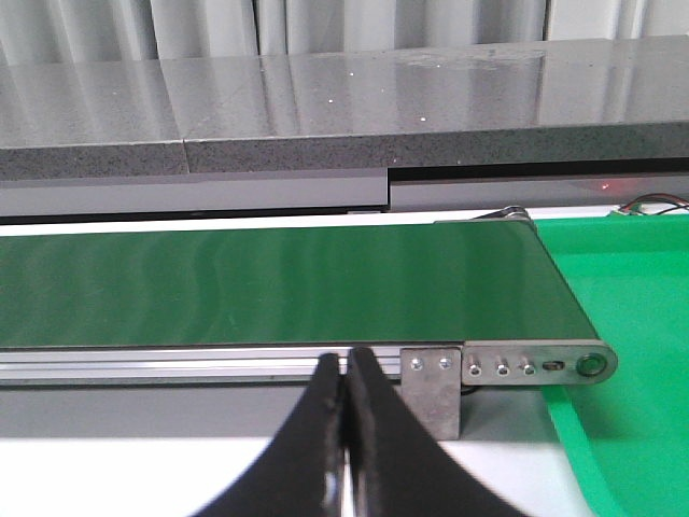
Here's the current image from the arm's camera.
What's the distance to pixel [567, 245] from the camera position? 49.9 centimetres
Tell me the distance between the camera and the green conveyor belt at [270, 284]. 35.9 centimetres
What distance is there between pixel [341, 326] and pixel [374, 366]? 21.1 centimetres
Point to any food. no food visible
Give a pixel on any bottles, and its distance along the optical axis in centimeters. not in the image
